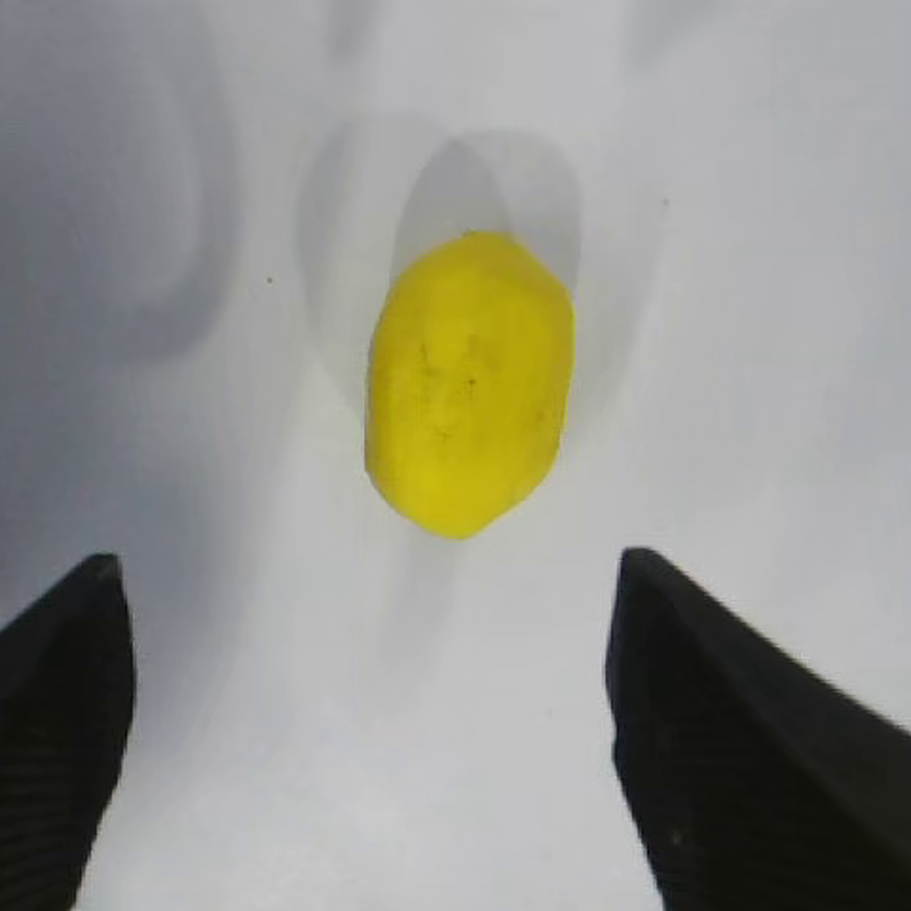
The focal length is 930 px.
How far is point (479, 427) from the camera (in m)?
0.195
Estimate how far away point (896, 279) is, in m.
0.231
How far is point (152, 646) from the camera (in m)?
0.256
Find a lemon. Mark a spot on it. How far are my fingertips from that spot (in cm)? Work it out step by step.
Where the fingertips would meet: pixel (365, 616), depth ≈ 12.1 cm
Lemon: pixel (471, 380), depth ≈ 19.4 cm
Ahead = object depth - fingertip depth = 19.4 - 12.1 = 7.3 cm
Right of the fingertips ≈ 2.1 cm
Down from the fingertips ≈ -3.4 cm
Straight-line distance = √(ahead² + right² + down²) = √(7.3² + 2.1² + (-3.4)²) = 8.3 cm
